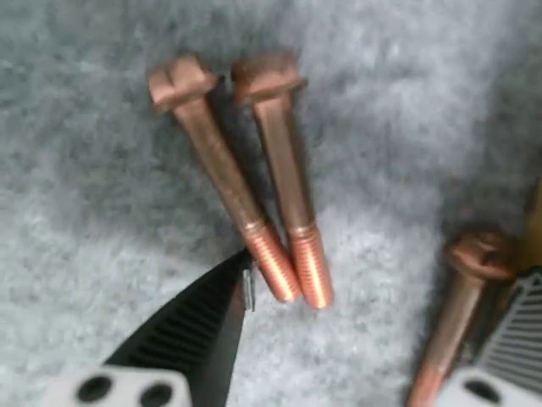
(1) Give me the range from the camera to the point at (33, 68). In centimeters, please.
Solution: roughly 11 centimeters
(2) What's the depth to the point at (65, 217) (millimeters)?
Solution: roughly 123 millimeters
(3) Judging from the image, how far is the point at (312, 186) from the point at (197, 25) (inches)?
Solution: roughly 2 inches
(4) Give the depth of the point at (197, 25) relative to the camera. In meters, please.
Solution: roughly 0.11 meters
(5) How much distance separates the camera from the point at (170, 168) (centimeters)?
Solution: roughly 12 centimeters
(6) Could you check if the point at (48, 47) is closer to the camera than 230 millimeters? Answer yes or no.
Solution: yes
